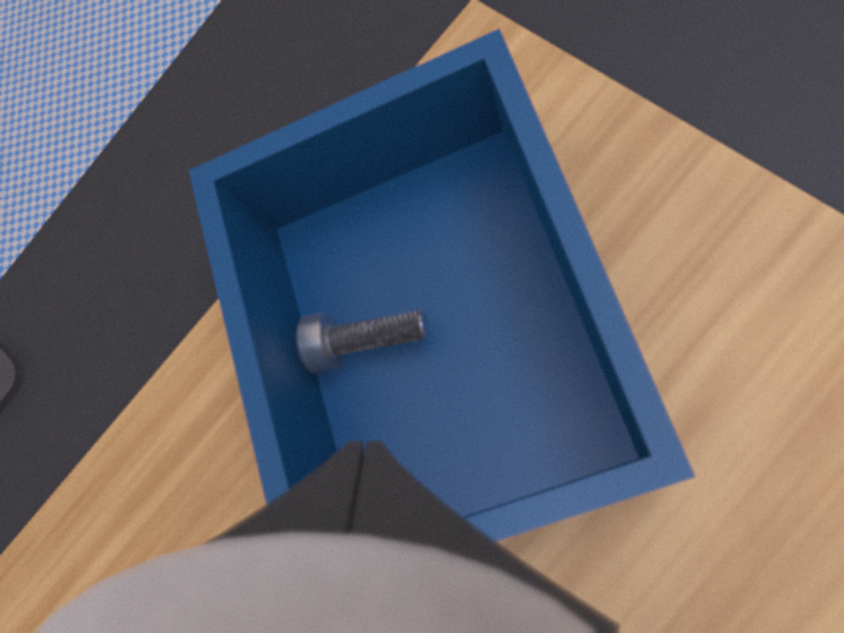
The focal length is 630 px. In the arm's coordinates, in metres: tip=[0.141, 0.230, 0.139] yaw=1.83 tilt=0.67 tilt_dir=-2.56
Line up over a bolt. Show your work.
Bolt: pixel (335, 339)
Going straight down, the gripper lands at: (438, 466)
Gap right in the image ≈ -0.023 m
Gap up in the image ≈ 0.031 m
Image right, in the arm's axes = (cos(yaw), sin(yaw)) = (cos(1.83), sin(1.83)) = (-0.256, 0.967)
Image up, in the arm's axes = (-sin(yaw), cos(yaw)) = (-0.967, -0.256)
Move = gap right · image right + gap up · image up = -0.023 · (-0.256, 0.967) + 0.031 · (-0.967, -0.256) = (-0.024, -0.030) m
Target = tip + move = (0.141, 0.230) + (-0.024, -0.030) = (0.117, 0.200) m
Length of the move = √((-0.024)² + (-0.030)²) = 0.038 m
Already lined up (within 0.02 m)? 0.038 ≥ 0.02, so no
